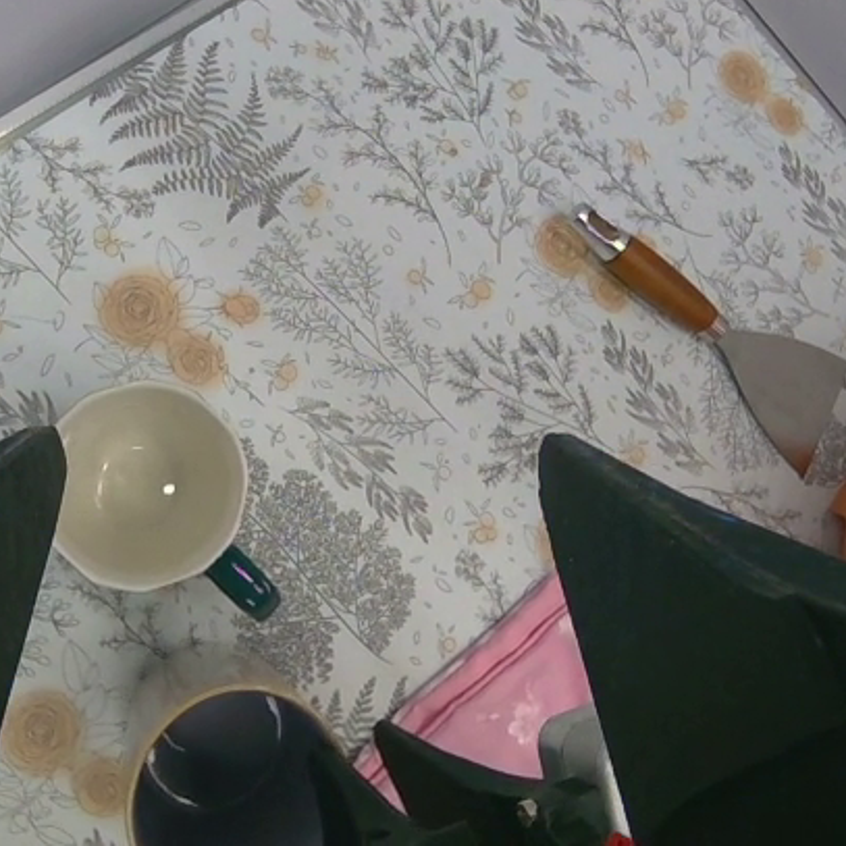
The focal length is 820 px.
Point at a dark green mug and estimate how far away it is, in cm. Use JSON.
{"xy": [159, 470], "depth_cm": 38.6}
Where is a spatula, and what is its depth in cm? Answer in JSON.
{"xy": [790, 379], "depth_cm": 52.6}
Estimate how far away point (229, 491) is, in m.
0.339
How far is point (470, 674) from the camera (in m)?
0.439
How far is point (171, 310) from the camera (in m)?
0.454
